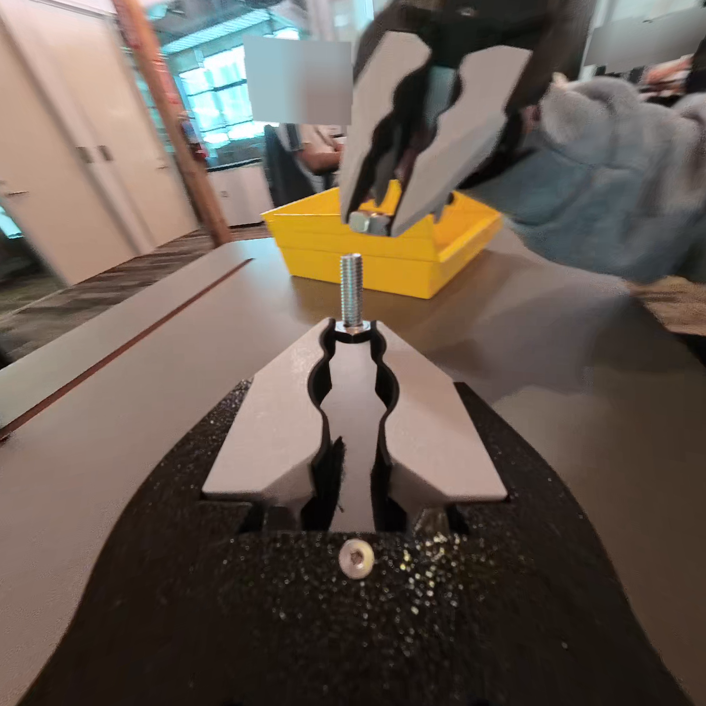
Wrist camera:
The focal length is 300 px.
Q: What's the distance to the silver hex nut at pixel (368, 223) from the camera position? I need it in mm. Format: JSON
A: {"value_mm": 115}
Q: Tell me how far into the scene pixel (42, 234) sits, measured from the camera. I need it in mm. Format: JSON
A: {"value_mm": 2987}
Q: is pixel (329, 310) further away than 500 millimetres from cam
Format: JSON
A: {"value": false}
